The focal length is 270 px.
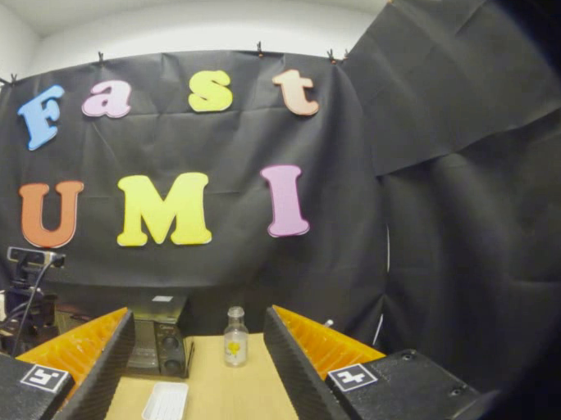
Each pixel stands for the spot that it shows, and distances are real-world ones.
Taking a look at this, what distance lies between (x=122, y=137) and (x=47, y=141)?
36.0cm

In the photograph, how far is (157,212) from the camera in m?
0.897

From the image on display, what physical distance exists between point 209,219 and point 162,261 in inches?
9.77

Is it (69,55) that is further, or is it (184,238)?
(69,55)

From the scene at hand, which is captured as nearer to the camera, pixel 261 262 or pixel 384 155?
pixel 261 262

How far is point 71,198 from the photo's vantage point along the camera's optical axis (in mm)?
786

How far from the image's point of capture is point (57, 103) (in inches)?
30.86

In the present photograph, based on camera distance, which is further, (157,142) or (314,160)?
(314,160)

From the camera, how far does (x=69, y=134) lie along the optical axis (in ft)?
2.640

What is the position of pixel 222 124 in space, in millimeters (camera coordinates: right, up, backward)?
(-223, 404, -1028)

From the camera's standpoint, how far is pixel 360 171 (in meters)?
1.152

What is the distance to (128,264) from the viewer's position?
83.0cm

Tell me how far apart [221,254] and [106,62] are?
1.206 meters

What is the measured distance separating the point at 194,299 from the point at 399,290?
0.833 meters

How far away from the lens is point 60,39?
1130mm

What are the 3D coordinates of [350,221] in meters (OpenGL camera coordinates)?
(0.300, -0.053, -1.086)

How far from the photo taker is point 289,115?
43.83 inches

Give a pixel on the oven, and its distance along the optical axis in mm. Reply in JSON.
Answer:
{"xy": [160, 340], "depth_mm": 451}
